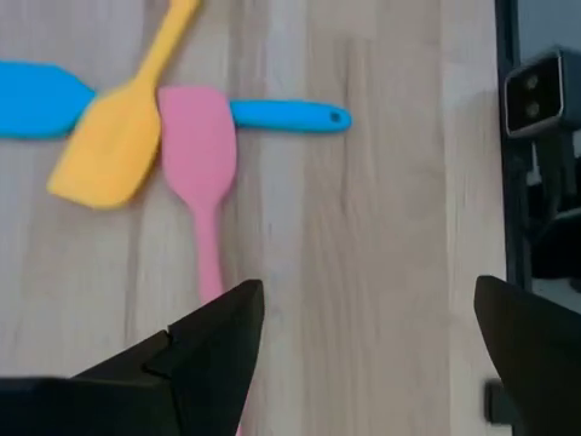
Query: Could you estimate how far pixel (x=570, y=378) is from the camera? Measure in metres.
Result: 0.064m
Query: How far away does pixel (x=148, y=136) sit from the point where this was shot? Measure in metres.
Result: 0.209m
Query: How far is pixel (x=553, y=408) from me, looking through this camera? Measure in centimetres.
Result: 6.9cm
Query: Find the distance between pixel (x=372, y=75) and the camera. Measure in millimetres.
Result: 238mm
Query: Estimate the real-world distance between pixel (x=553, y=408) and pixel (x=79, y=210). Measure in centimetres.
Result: 21.5cm
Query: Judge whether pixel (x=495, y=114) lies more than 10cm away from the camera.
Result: Yep
